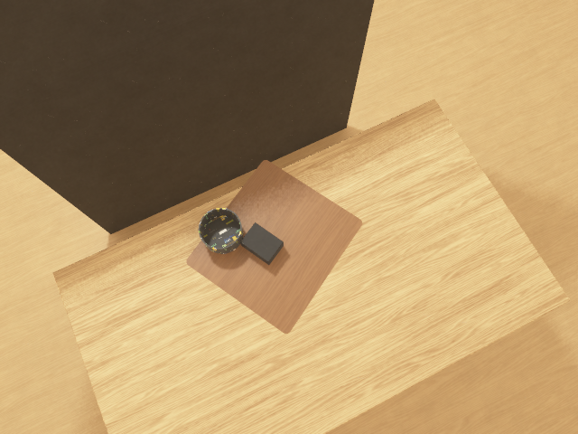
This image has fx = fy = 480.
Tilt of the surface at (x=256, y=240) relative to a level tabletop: 0 degrees
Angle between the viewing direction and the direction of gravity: 18 degrees
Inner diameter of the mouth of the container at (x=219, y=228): 0.094 m
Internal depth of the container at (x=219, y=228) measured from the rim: 0.048 m
